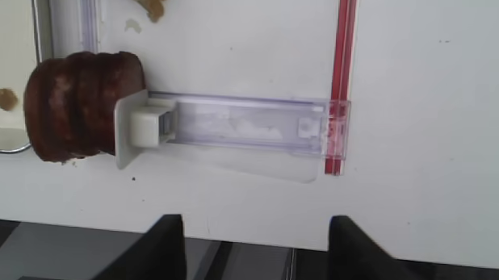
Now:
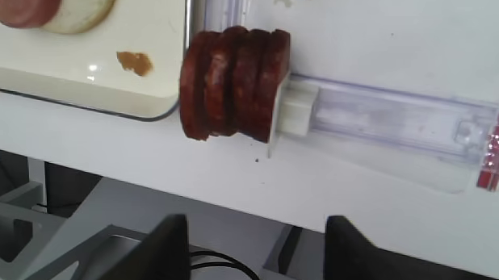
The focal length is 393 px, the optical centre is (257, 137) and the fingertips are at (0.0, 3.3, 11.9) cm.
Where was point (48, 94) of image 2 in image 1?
out of view
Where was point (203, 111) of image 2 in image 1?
[54, 133]
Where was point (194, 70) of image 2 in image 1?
[38, 95]
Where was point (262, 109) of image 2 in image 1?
[107, 124]
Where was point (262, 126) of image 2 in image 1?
[110, 140]
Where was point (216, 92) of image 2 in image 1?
[61, 113]
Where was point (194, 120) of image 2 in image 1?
[45, 142]
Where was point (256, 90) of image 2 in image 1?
[100, 107]
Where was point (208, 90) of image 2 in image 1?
[52, 112]
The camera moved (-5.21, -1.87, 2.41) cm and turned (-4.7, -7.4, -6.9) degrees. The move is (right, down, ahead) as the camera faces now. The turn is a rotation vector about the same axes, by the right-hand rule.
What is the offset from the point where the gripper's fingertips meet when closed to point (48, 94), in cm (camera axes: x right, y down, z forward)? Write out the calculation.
Same point in image 1: out of view, so can't triangulate
Estimated depth ≈ 26.8 cm
Right of the camera ≈ -14.1 cm
Down from the camera ≈ -2.9 cm
From the fingertips = (right, down, depth) − fingertips = (-14.1, -2.9, 26.8) − (0.0, 3.3, 11.9) = (-14.1, -6.2, 14.9) cm
Between the fingers? no
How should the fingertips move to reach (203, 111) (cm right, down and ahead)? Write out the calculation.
Same point in image 1: (54, 133)
Lens distortion: small
With the camera's turn undone = (54, 133) rotated by (4.7, 7.4, 6.9) degrees = (117, 82)
Shift in x = 117 − 203 = -86 px
Pixels from centre = 117 − 257 = -140 px
Depth = (focal length × move right − pixels from centre × move ahead) ÷ shift = (393 × (-5.21) − (-140) × 2.41) ÷ (-86) = (-2047.53 − (-337.4)) ÷ (-86) = -1710.13 ÷ (-86) = 19.9 cm
Right of the camera = (x − centre x) × depth ÷ focal length = (203 − 257) × 19.9 ÷ 393 = -2.7 cm
Down from the camera = (y − centre y) × depth ÷ focal length = (111 − 137) × 19.9 ÷ 393 = -1.3 cm
From the fingertips = (right, down, depth) − fingertips = (-2.7, -1.3, 19.9) − (0.0, 3.3, 11.9) = (-2.7, -4.6, 8.0) cm
Between the fingers? no
